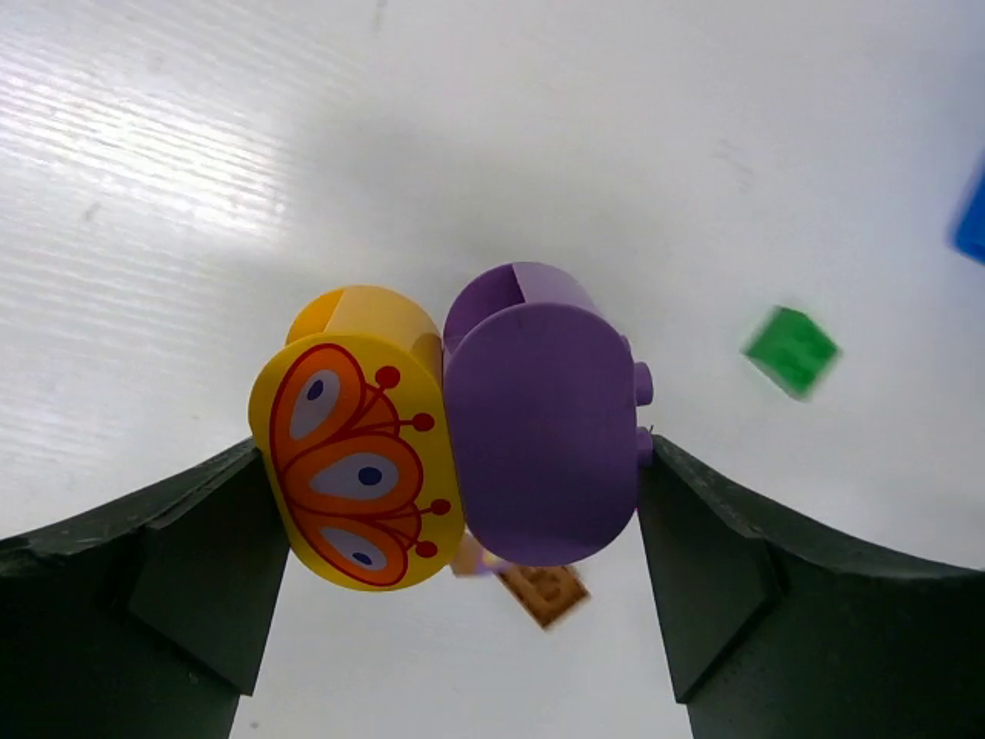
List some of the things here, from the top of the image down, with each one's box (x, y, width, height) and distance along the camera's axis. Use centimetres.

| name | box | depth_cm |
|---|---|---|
| blue block | [954, 172, 31, 90] | 32.6 |
| green cube | [745, 306, 95, 94] | 30.4 |
| brown wooden block | [499, 565, 90, 63] | 31.8 |

